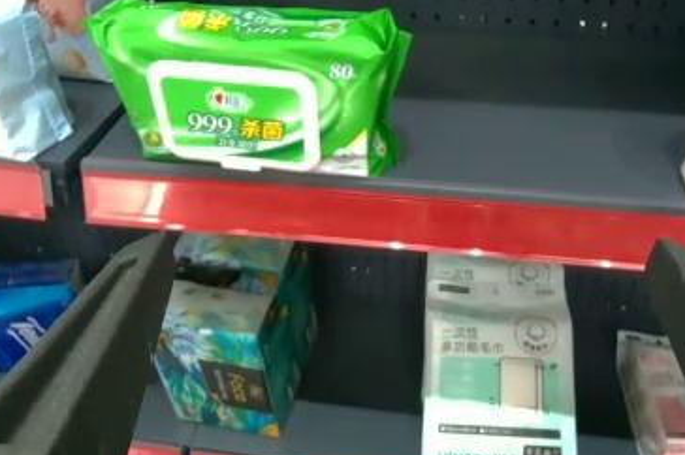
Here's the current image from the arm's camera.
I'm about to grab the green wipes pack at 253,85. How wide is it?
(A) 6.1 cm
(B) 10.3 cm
(B) 10.3 cm
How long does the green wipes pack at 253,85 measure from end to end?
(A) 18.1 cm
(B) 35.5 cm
(A) 18.1 cm
